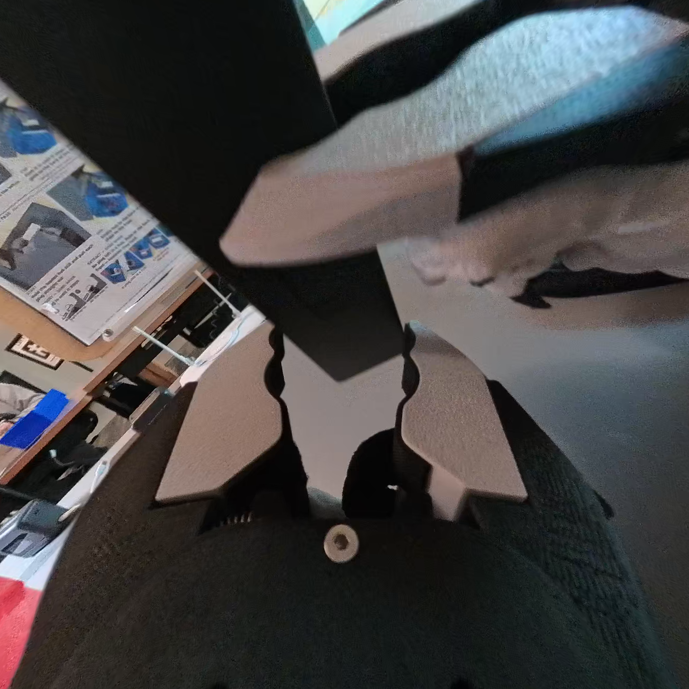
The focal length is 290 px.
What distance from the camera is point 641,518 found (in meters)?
0.116

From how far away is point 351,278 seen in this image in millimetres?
95

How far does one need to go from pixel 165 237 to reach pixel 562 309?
1.862 feet

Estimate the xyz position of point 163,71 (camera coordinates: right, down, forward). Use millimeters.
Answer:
(-30, -46, 49)

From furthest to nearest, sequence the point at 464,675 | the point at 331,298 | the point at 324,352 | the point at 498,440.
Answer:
the point at 324,352
the point at 331,298
the point at 498,440
the point at 464,675

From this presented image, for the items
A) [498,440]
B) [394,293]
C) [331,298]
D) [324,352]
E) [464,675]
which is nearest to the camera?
[464,675]

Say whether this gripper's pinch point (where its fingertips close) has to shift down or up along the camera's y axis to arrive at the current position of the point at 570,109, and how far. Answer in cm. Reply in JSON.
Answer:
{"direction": "up", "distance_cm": 2.7}

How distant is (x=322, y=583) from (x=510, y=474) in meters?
0.045

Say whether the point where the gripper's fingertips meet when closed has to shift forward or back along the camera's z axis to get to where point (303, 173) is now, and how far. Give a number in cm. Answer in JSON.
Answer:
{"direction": "back", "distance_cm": 8.6}

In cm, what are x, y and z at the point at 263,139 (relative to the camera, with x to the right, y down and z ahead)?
(-1.7, -4.3, 6.0)

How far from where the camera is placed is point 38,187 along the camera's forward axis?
0.433 meters

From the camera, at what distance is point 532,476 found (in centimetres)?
6.4

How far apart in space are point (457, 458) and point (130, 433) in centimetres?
72.4

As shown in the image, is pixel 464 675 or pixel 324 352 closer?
pixel 464 675

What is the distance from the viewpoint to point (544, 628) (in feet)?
0.132

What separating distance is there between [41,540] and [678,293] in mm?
799

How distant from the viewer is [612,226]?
6.9 cm

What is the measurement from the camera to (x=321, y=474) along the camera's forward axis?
0.748 feet

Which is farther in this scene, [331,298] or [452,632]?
[331,298]

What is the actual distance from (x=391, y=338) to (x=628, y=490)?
0.119m

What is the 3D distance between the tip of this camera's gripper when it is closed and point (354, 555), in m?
0.105

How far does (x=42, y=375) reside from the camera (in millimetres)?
2309

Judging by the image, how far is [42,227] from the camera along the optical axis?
43.5 cm

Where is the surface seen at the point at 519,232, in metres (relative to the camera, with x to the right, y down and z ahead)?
(0.038, -0.025, 0.063)

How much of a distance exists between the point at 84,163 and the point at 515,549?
67.3 centimetres

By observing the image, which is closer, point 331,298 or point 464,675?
point 464,675

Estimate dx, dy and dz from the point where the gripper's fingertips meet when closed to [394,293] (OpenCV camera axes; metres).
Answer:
(0.059, -0.050, 0.197)
